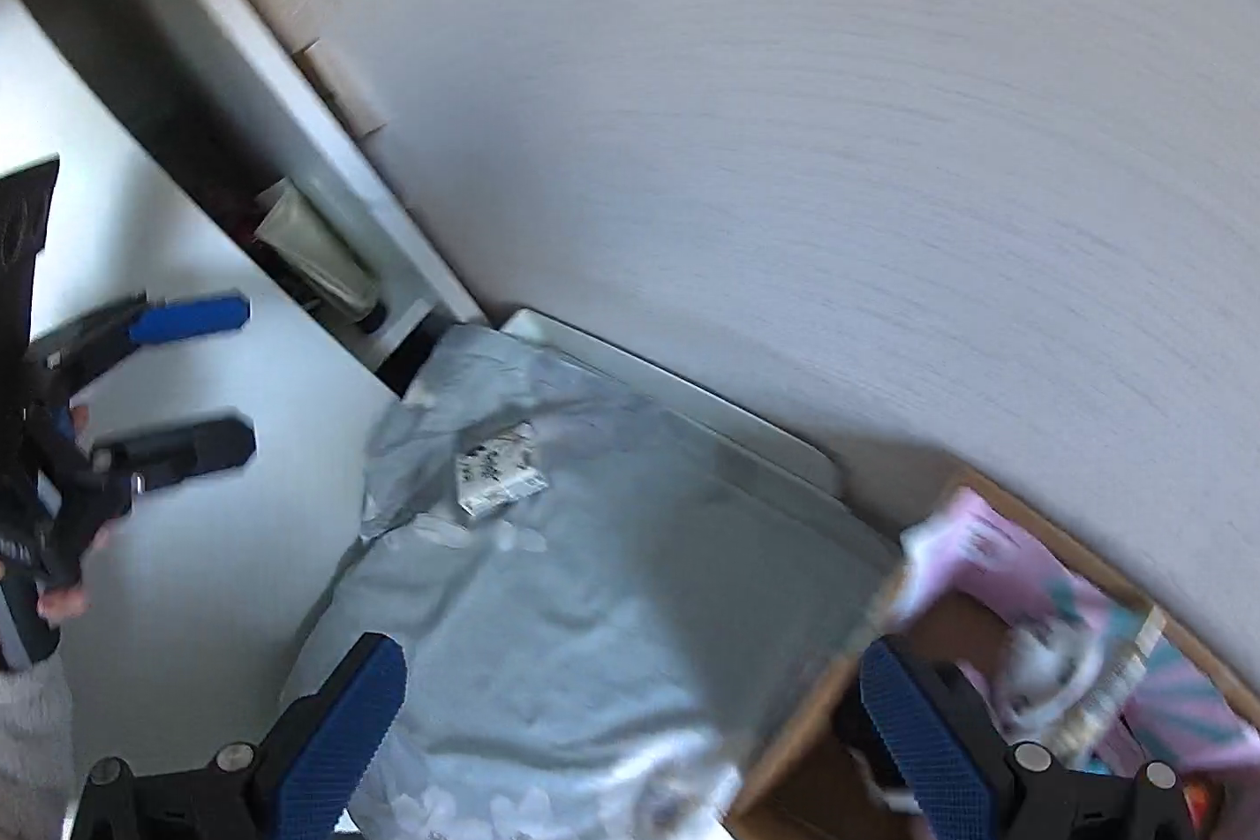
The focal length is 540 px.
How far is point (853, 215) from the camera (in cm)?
16.2
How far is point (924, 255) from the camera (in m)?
0.16
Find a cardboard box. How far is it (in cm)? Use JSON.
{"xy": [805, 813], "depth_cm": 23.4}
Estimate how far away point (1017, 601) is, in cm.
21.3
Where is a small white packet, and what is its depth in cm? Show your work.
Position in the image: (501, 471)
Edge pixels: (457, 490), (536, 455)
Span in pixels = √((536 − 457)² + (490 − 455)²) = 86 px
True span ≈ 6.2 cm
Distance from the camera = focal length × true span ÷ span in pixels = 540 × 6.2 ÷ 86 = 38.9 cm
